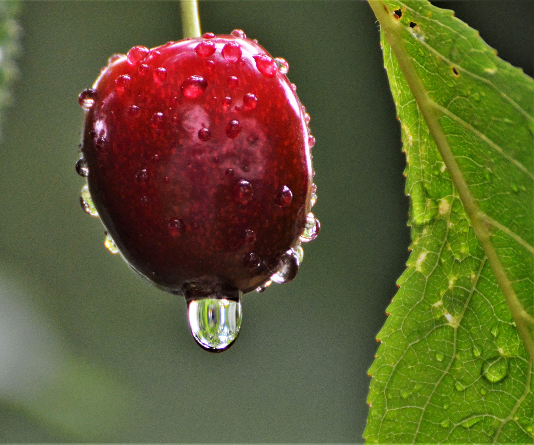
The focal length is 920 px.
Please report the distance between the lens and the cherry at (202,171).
about 81 mm

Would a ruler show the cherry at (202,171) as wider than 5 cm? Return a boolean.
false

